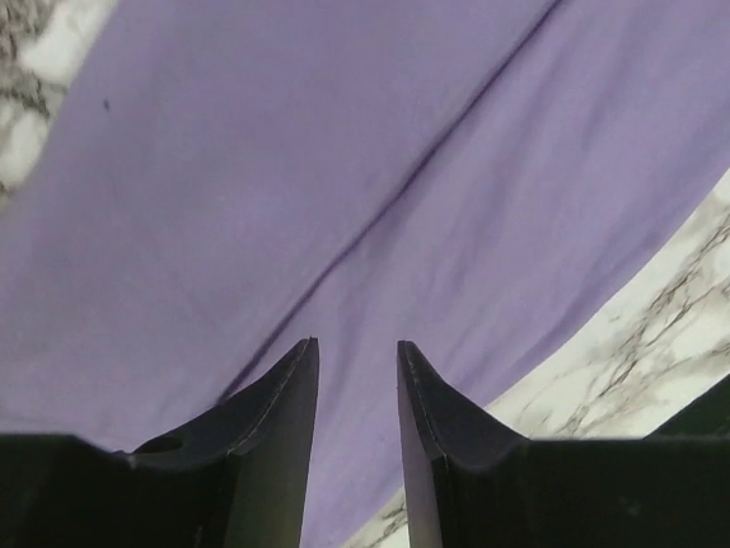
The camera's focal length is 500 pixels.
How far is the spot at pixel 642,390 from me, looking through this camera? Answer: The spot at pixel 642,390 sits about 29.7 centimeters away.
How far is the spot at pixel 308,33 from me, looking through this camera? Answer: The spot at pixel 308,33 sits about 16.6 centimeters away.
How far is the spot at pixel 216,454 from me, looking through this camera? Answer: The spot at pixel 216,454 sits about 6.8 centimeters away.
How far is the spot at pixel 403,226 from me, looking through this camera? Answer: The spot at pixel 403,226 sits about 20.8 centimeters away.
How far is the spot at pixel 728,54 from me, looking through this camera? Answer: The spot at pixel 728,54 sits about 20.3 centimeters away.
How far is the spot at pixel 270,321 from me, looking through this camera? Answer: The spot at pixel 270,321 sits about 21.4 centimeters away.
